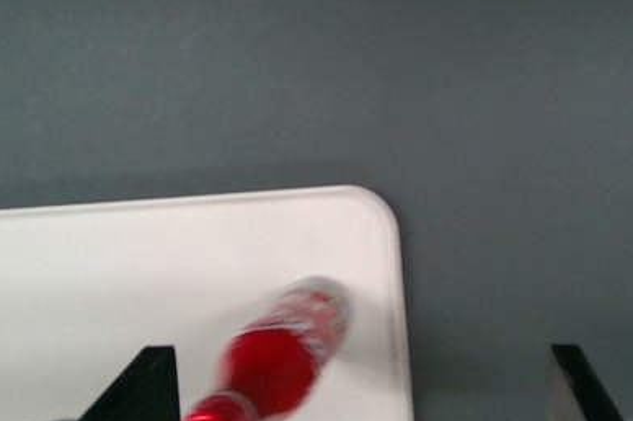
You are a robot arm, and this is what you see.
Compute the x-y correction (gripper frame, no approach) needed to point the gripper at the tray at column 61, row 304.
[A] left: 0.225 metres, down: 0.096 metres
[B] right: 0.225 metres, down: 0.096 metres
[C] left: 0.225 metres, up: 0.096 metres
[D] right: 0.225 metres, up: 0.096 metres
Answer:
[A]
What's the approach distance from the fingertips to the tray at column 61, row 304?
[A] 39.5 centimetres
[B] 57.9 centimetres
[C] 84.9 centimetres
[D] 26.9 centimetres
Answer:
[D]
